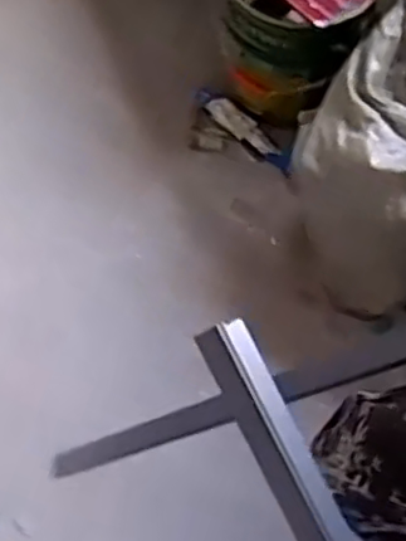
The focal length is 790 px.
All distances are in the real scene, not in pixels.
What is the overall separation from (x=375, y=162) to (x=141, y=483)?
0.72 metres

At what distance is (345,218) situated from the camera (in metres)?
1.52

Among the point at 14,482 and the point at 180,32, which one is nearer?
the point at 14,482

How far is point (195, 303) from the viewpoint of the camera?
1.63m

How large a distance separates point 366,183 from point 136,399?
624 millimetres

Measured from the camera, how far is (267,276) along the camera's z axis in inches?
62.90

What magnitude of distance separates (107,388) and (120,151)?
51.2cm

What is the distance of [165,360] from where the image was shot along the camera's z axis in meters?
1.59

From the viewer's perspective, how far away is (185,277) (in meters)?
1.66

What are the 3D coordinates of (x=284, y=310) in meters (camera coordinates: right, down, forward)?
(0.164, 0.080, 1.587)

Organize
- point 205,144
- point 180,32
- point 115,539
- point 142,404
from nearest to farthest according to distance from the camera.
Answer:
1. point 115,539
2. point 142,404
3. point 205,144
4. point 180,32

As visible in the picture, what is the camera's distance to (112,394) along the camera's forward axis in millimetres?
1564

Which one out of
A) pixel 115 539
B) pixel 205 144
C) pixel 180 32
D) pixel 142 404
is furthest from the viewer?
pixel 180 32

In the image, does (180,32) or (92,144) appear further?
(180,32)

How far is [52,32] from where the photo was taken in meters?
1.84

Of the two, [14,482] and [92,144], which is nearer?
[14,482]

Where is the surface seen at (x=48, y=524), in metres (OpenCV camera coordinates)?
(-0.281, 0.458, 1.407)

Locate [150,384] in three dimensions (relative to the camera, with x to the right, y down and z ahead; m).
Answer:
(-0.105, 0.227, 1.569)

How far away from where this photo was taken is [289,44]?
1483 mm

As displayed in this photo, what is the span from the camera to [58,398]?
5.100ft

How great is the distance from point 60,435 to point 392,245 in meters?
0.73

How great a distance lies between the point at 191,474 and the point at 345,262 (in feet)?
1.66

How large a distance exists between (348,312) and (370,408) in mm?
737
